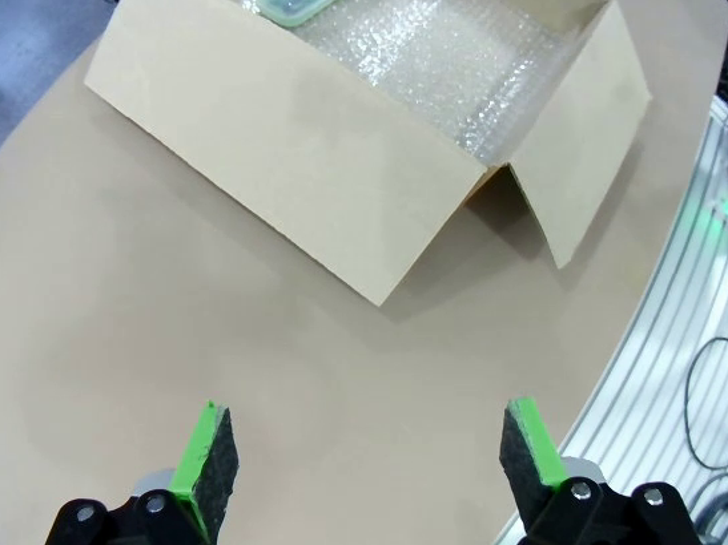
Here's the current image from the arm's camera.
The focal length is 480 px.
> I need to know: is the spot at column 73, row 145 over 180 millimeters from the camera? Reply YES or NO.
YES.
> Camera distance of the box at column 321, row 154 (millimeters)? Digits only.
338
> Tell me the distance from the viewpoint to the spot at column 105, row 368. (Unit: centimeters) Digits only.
35.3
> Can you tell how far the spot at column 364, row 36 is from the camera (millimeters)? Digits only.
428
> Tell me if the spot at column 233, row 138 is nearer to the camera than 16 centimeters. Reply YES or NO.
NO.
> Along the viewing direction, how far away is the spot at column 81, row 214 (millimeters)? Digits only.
372
